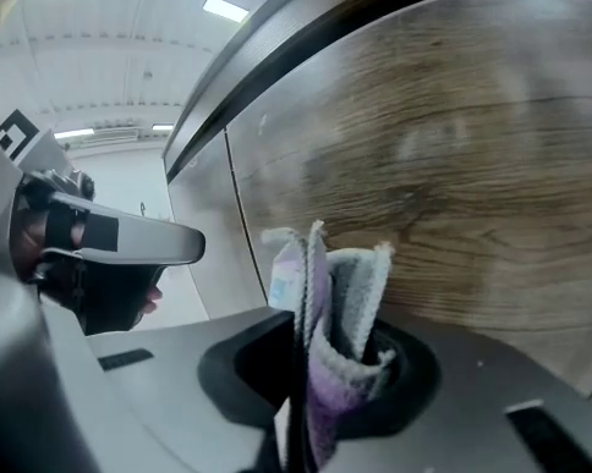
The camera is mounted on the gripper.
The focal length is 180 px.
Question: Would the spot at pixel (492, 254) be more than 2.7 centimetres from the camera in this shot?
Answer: yes

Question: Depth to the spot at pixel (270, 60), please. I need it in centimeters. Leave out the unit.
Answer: 11.5

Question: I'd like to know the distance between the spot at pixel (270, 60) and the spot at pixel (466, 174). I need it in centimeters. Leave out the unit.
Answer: 16.8

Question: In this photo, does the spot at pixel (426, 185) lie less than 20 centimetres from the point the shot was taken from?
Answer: yes

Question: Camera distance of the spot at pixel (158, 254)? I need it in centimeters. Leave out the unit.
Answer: 10.6

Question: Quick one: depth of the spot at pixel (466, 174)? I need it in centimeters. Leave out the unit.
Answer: 6.2

